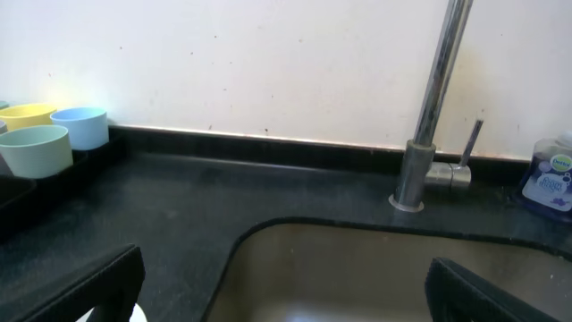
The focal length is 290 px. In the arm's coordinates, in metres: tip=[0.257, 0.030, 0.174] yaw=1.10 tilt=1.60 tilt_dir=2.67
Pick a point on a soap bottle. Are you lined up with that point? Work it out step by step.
Soap bottle: at (545, 187)
Going straight down, the gripper lands: below the image
Error right in the image ≈ 0.338 m
Error up in the image ≈ 0.263 m
Image right, in the arm's axes = (cos(yaw), sin(yaw)) = (cos(1.10), sin(1.10)) = (0.454, 0.891)
Image up, in the arm's axes = (-sin(yaw), cos(yaw)) = (-0.891, 0.454)
Move = error right * image right + error up * image up = 0.338 * (0.454, 0.891) + 0.263 * (-0.891, 0.454) = (-0.081, 0.421) m
Goal = tip + move = (0.257, 0.030) + (-0.081, 0.421) = (0.176, 0.451) m
Distance to move = sqrt((-0.081)^2 + 0.421^2) = 0.429 m
Lined up (within 0.02 m)? 0.429 >= 0.02, so no
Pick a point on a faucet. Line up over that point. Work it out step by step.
Faucet: at (424, 171)
Going straight down, the gripper lands: below the image
Error right in the image ≈ 0.172 m
Error up in the image ≈ 0.259 m
Image right, in the arm's axes = (cos(yaw), sin(yaw)) = (cos(1.10), sin(1.10)) = (0.454, 0.891)
Image up, in the arm's axes = (-sin(yaw), cos(yaw)) = (-0.891, 0.454)
Move = error right * image right + error up * image up = 0.172 * (0.454, 0.891) + 0.259 * (-0.891, 0.454) = (-0.153, 0.271) m
Goal = tip + move = (0.257, 0.030) + (-0.153, 0.271) = (0.104, 0.301) m
Distance to move = sqrt((-0.153)^2 + 0.271^2) = 0.311 m
Already lined up (within 0.02 m)? 0.311 >= 0.02, so no
